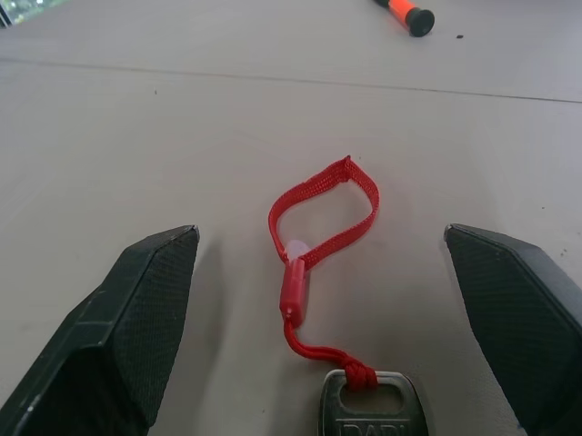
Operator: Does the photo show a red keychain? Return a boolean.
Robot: true
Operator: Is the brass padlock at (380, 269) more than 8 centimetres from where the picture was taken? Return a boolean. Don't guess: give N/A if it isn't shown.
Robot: N/A
